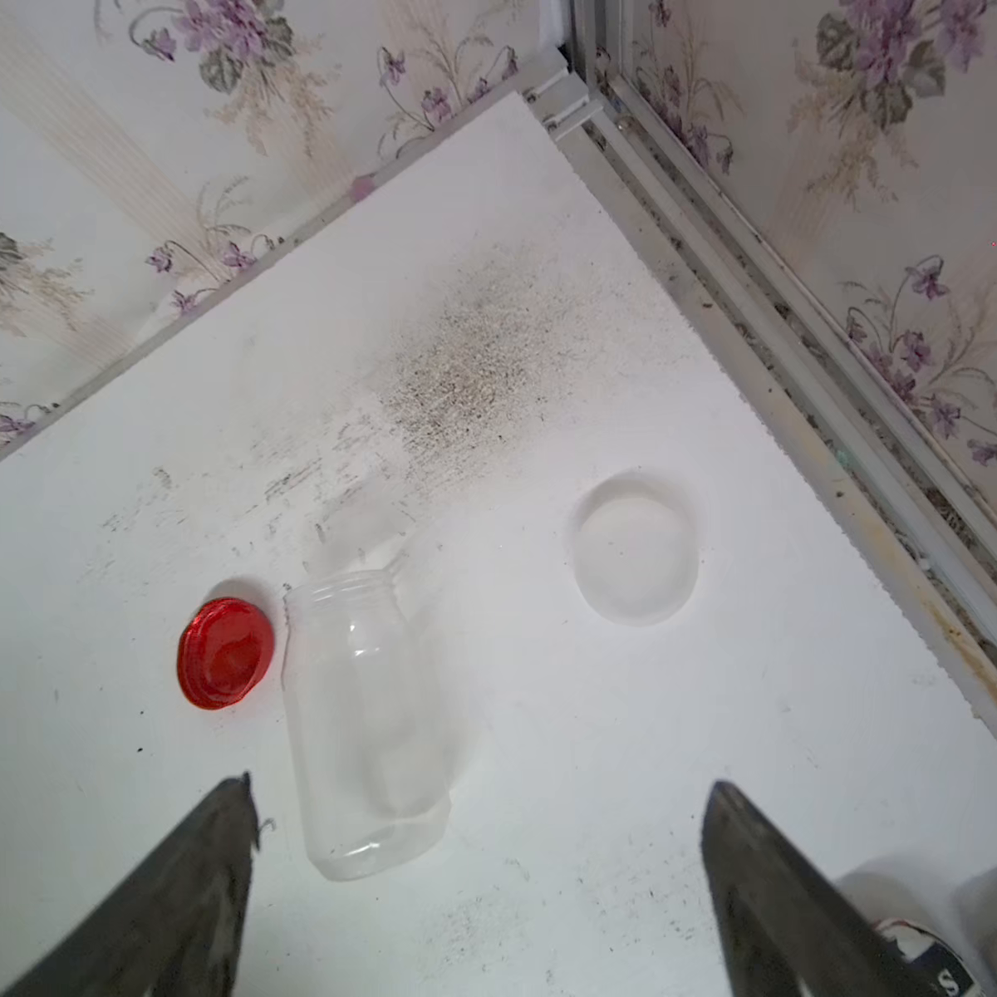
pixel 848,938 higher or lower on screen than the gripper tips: lower
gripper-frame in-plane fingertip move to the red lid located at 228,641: left by 164 mm, down by 156 mm
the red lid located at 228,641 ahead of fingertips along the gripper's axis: 224 mm
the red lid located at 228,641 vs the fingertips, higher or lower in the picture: higher
